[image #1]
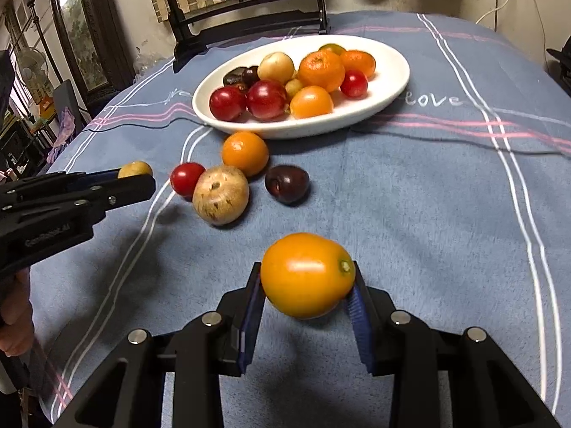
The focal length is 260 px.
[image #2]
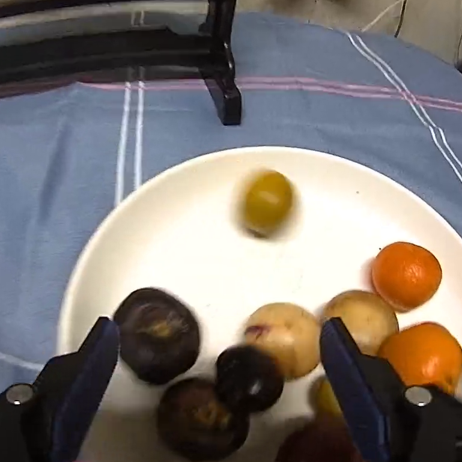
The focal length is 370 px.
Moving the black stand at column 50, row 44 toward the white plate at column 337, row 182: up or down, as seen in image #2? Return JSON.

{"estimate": "down"}

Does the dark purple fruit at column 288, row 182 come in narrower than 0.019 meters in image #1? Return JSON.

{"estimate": false}

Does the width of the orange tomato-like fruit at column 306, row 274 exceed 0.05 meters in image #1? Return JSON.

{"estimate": false}

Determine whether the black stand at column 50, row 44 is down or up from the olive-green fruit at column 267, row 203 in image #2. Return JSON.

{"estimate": "up"}

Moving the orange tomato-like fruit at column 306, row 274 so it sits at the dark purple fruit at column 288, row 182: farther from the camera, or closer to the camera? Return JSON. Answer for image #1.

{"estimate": "farther"}

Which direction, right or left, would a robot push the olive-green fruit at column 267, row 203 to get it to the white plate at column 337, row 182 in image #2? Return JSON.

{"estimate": "right"}

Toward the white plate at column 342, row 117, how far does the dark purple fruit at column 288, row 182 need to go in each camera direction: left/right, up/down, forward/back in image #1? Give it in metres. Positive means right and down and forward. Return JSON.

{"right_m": 0.04, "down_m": -0.05, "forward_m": 0.02}

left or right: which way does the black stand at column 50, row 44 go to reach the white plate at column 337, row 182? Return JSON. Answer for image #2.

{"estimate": "right"}

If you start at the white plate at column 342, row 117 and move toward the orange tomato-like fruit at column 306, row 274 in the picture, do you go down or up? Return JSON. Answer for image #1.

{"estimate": "down"}

